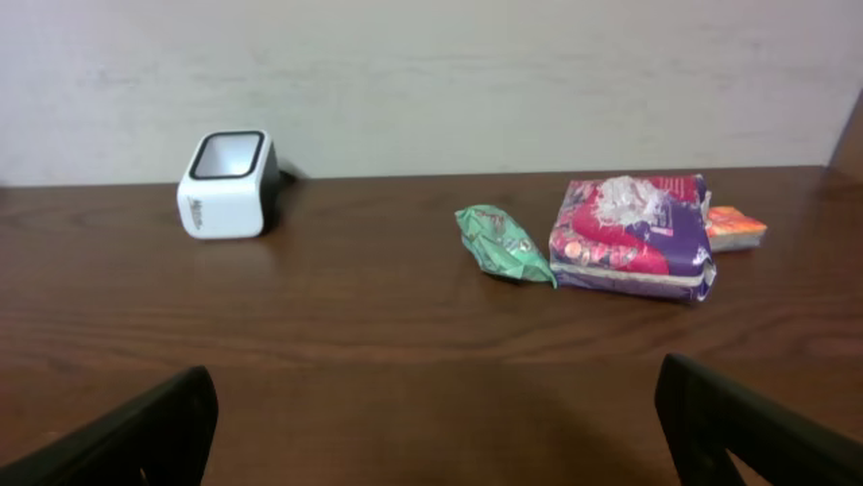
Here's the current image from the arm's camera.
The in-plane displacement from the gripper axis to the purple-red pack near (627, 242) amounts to 162 mm right and 78 mm down.
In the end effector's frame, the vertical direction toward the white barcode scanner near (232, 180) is down.
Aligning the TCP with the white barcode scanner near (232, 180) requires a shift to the left.
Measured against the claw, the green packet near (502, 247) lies right.
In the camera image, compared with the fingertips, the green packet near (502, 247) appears higher.
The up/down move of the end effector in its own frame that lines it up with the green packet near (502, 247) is 96 mm down.
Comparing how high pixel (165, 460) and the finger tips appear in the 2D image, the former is lower.
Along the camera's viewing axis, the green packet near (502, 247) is 390 mm out.
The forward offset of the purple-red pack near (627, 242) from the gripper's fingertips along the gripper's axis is 255 mm.
